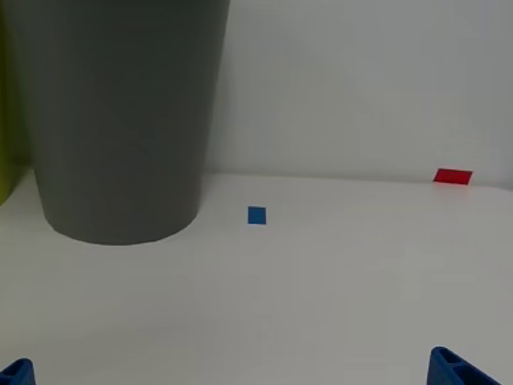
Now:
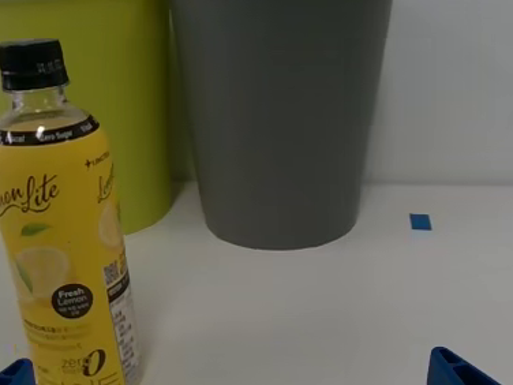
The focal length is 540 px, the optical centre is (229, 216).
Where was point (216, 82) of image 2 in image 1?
[45, 76]
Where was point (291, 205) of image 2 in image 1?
[126, 202]
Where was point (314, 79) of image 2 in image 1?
[146, 81]
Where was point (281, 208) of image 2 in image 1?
[117, 205]
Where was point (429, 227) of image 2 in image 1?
[264, 221]
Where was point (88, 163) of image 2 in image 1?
out of view
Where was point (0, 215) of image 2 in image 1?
out of view
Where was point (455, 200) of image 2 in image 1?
[292, 192]
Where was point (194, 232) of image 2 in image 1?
[31, 224]
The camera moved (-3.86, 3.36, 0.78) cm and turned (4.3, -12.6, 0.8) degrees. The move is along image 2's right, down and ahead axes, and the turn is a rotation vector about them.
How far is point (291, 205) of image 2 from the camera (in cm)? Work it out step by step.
In image 1: (126, 202)
Lens distortion: small
Corrected for the turn = (126, 202) rotated by (-4.3, 12.6, -0.8) degrees = (246, 243)
Disparity in x = 246 - 291 = -45 px
Pixels from centre = 246 - 229 = 17 px
Depth = (focal length * move right - pixels from centre * move ahead) / disparity = (540 * (-3.86) - 17 * 0.78) / (-45) = (-2084.4 - 13.26) / (-45) = -2097.66 / (-45) = 46.6 cm
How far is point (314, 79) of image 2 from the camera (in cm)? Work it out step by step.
In image 1: (146, 81)
Lens distortion: small
Corrected for the turn = (146, 81) rotated by (-4.3, 12.6, -0.8) degrees = (264, 125)
Disparity in x = 264 - 314 = -50 px
Pixels from centre = 264 - 229 = 35 px
Depth = (focal length * move right - pixels from centre * move ahead) / disparity = (540 * (-3.86) - 35 * 0.78) / (-50) = (-2084.4 - 27.3) / (-50) = -2111.7 / (-50) = 42.2 cm
